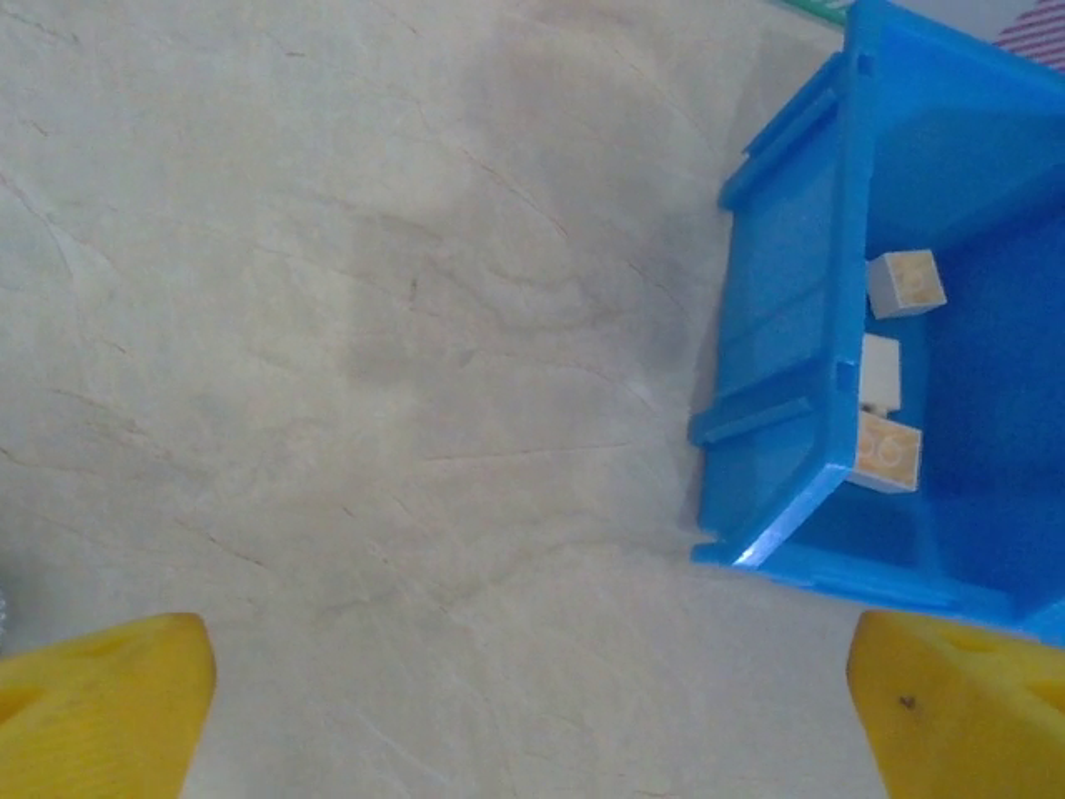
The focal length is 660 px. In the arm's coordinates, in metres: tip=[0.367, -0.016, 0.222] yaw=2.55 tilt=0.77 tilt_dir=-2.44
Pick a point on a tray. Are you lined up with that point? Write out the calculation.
Tray: at (782, 318)
Going straight down, the gripper lands at: (405, 609)
Gap right in the image ~ 0.148 m
Gap up in the image ~ 0.117 m
Image right, in the arm's axes = (cos(yaw), sin(yaw)) = (cos(2.55), sin(2.55)) = (-0.830, 0.558)
Image up, in the arm's axes = (-sin(yaw), cos(yaw)) = (-0.558, -0.830)
Move = gap right * image right + gap up * image up = 0.148 * (-0.830, 0.558) + 0.117 * (-0.558, -0.830) = (-0.188, -0.015) m
Goal = tip + move = (0.367, -0.016) + (-0.188, -0.015) = (0.179, -0.031) m
Distance to move = sqrt((-0.188)**2 + (-0.015)**2) = 0.189 m
Lined up (within 0.02 m)? 0.189 >= 0.02, so no
